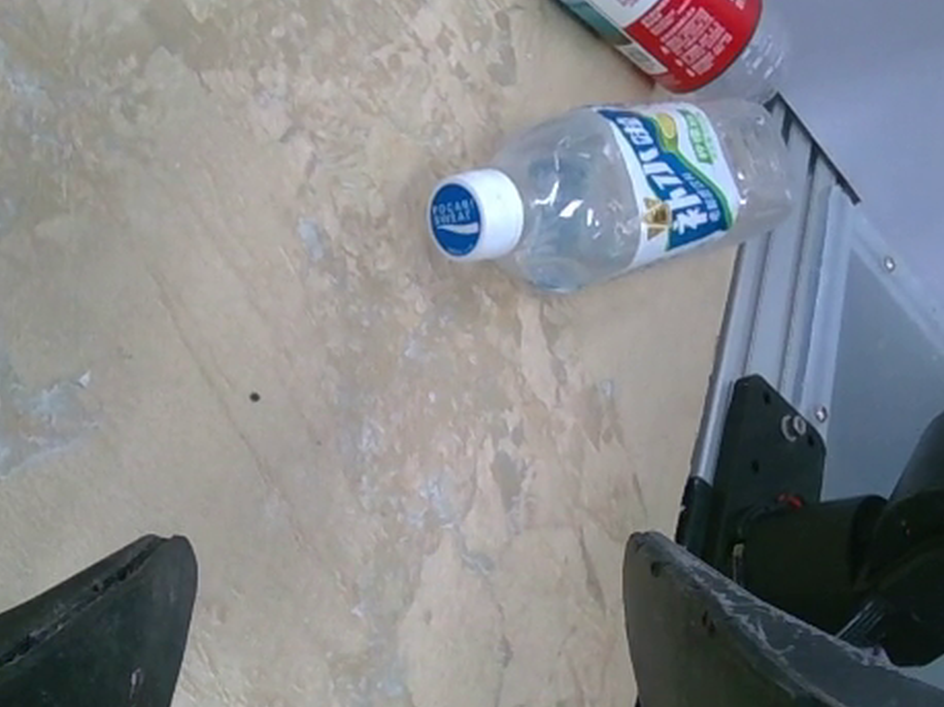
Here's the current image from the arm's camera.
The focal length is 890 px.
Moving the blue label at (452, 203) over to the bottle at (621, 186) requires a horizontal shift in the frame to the right.
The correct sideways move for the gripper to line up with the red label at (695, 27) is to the right.
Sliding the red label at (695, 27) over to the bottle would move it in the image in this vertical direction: down.
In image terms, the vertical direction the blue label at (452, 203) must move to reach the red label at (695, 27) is up.
